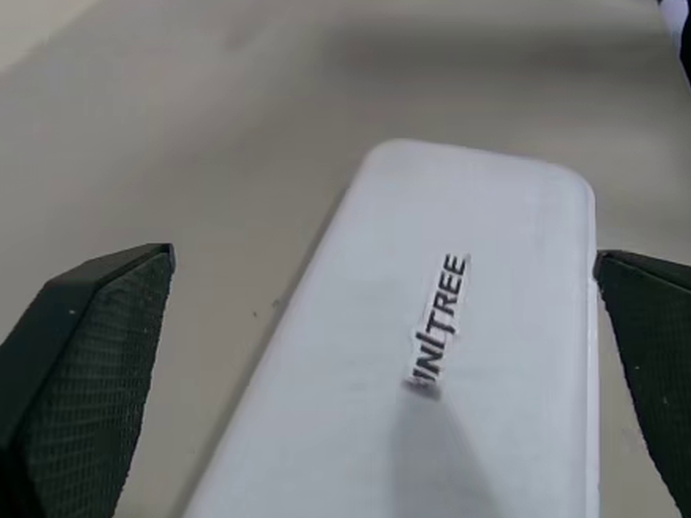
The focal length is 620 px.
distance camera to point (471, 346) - 16.1 centimeters
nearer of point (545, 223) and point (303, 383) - point (303, 383)
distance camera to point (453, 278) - 18.4 centimeters
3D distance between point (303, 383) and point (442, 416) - 3.4 centimeters
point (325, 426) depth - 14.5 centimeters
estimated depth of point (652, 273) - 8.9 centimeters
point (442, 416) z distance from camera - 14.5 centimeters
